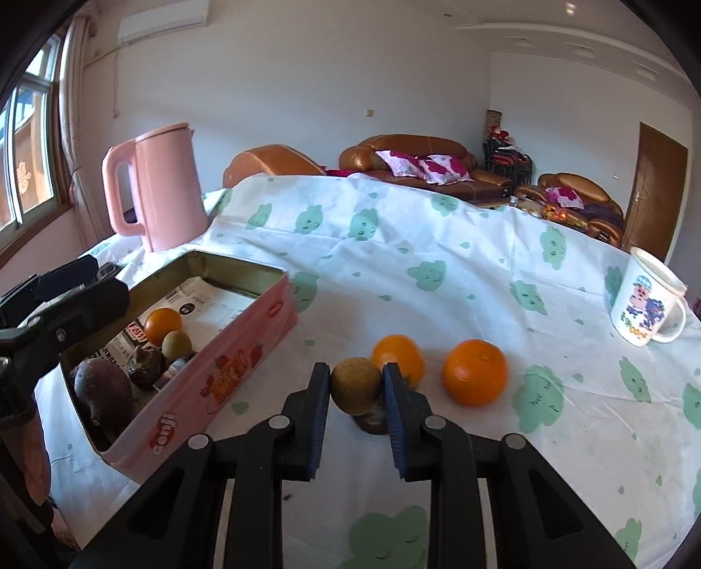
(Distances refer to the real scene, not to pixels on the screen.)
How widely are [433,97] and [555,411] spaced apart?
3862mm

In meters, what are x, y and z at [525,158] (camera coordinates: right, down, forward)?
(2.577, -2.153, 3.013)

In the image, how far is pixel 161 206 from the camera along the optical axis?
1.138ft

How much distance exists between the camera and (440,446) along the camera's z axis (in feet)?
0.221

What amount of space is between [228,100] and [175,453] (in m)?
2.608

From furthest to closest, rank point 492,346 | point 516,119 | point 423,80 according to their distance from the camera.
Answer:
point 516,119 > point 423,80 > point 492,346

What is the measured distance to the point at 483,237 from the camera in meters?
0.331

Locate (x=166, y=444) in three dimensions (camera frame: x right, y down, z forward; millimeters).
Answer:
(-113, 86, 115)

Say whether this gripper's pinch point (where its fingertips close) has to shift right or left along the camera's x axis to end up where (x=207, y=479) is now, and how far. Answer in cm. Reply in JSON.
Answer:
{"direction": "left", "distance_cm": 4.1}

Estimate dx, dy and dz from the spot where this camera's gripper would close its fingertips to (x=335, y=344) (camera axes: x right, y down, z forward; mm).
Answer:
(-16, -2, 85)

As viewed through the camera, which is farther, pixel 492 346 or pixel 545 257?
pixel 545 257

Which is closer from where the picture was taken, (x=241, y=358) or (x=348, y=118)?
(x=241, y=358)

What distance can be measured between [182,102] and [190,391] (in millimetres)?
2525

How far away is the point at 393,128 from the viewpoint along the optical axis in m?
2.661

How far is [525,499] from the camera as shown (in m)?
0.042

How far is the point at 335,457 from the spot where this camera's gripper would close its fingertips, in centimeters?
5.7

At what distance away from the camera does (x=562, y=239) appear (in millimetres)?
293

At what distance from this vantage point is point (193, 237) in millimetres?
409

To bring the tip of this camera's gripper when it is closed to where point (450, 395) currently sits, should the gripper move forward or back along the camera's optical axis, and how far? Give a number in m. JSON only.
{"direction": "forward", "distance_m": 0.042}

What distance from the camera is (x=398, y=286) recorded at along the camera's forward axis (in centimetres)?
28.0

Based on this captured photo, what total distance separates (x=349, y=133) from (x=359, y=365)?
2.951 meters

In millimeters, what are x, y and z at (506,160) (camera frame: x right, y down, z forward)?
(2190, -2030, 3031)

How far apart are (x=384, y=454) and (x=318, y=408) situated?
0.081 metres

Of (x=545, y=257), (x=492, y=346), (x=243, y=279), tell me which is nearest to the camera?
(x=492, y=346)

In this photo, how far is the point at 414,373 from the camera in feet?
0.532

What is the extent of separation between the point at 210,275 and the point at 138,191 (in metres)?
0.249

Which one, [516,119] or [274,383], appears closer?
[274,383]
